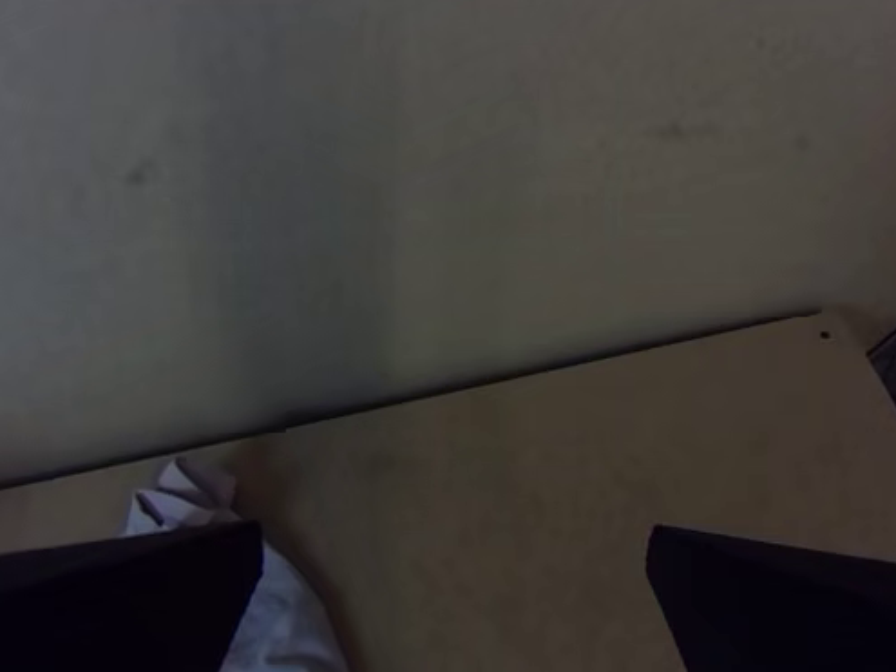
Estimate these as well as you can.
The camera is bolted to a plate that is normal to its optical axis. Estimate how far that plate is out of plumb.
Approx. 48 deg.
